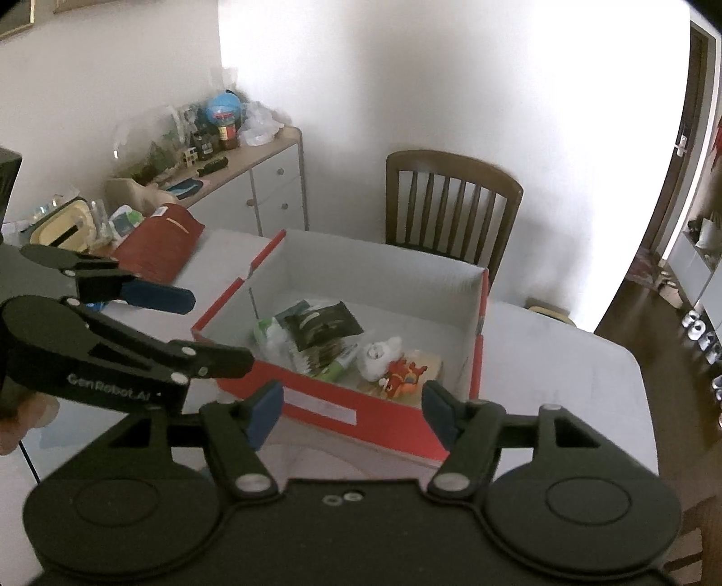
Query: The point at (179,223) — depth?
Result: 58.5 centimetres.
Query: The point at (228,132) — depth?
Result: 100.2 centimetres.
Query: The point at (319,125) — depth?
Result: 106.6 centimetres.
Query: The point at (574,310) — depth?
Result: 113.2 centimetres.
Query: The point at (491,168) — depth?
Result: 90.6 centimetres.
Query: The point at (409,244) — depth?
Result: 120.7 centimetres.
